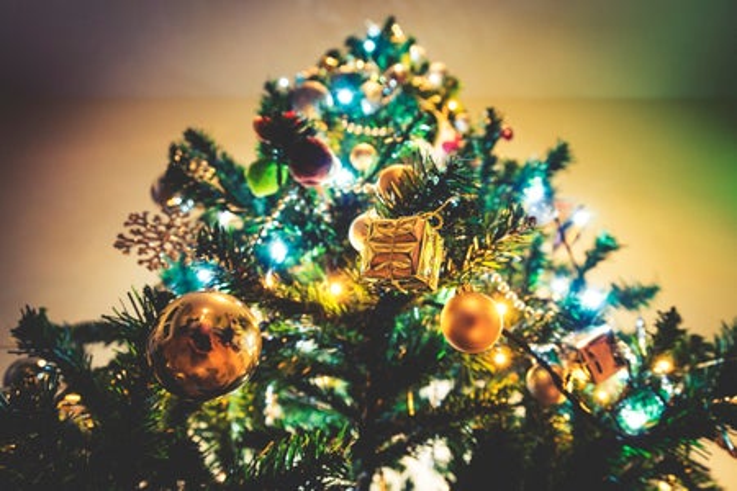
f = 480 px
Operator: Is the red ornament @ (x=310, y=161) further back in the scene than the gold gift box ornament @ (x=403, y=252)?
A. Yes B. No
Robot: A. Yes
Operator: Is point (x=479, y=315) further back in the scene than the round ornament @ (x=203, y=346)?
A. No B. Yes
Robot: B. Yes
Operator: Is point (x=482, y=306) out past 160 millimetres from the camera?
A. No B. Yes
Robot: B. Yes
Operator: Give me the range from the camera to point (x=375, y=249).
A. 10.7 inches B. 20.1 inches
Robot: A. 10.7 inches
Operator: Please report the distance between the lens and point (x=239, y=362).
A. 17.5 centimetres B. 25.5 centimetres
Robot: B. 25.5 centimetres
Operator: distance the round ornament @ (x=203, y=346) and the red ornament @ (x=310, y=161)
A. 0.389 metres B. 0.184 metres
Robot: B. 0.184 metres
